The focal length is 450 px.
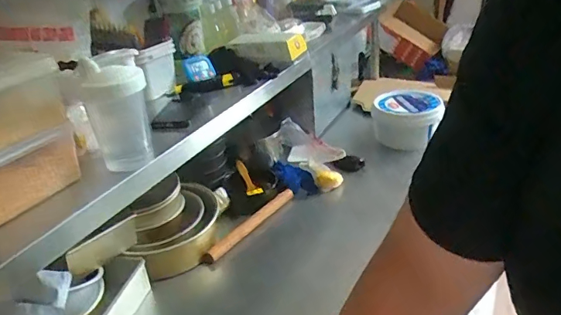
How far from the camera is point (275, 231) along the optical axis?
3.336ft

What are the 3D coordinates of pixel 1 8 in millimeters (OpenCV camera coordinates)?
(-392, -209, 631)

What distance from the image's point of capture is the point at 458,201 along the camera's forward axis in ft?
1.099

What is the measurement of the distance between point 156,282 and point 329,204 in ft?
1.437

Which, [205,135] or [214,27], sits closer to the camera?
[205,135]

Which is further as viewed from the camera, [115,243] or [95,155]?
[115,243]

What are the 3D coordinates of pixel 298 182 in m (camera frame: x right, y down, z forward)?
(0.045, 0.064, 1.148)

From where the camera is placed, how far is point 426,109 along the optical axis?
4.246 ft

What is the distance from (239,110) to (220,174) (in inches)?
10.73

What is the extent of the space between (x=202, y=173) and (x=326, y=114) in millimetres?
543

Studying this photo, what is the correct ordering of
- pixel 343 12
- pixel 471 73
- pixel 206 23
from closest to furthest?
1. pixel 471 73
2. pixel 206 23
3. pixel 343 12

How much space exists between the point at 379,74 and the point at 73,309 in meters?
1.406

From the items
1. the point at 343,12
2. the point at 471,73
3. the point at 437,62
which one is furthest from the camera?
the point at 437,62

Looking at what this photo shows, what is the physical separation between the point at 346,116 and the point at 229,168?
1.949ft

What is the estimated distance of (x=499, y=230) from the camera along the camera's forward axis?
1.034ft

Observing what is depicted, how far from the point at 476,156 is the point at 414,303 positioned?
137 mm

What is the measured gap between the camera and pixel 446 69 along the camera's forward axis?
1775 mm

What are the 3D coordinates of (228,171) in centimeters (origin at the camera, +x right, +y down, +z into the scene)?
(-13.2, 3.4, 114.1)

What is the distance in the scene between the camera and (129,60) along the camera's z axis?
0.629 m

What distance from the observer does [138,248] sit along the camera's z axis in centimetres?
87.1

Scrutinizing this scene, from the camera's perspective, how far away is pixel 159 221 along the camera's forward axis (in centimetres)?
93.0

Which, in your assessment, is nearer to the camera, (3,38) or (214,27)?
(3,38)

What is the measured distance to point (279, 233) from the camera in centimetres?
101.2
